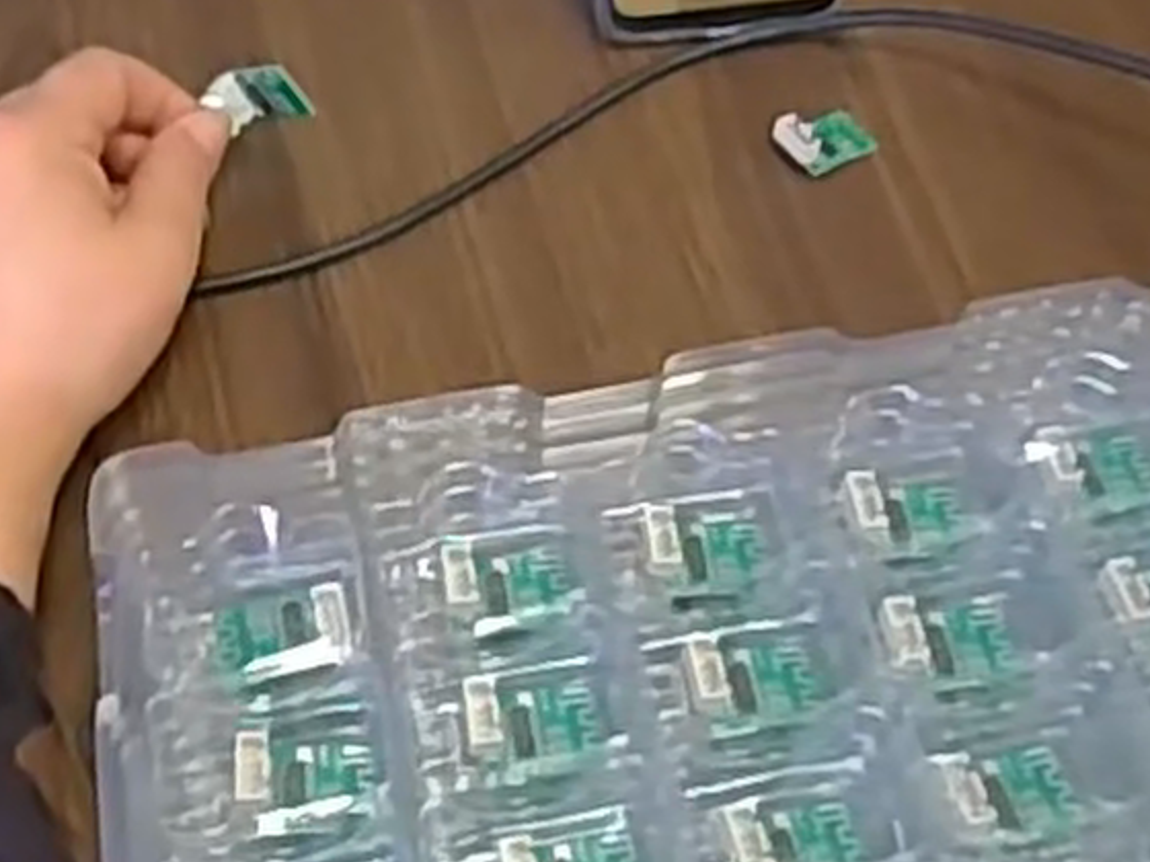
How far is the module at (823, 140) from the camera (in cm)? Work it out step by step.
Edge pixels: (774, 147), (876, 141)
True size ≈ 2.9 cm
Size in the image = √((876 - 774)² + (147 - 141)²) = 102 px
Focal length ≈ 1610 px
Depth = focal length × true size / size in the image = 1610 × 2.9 / 102 = 45.8 cm
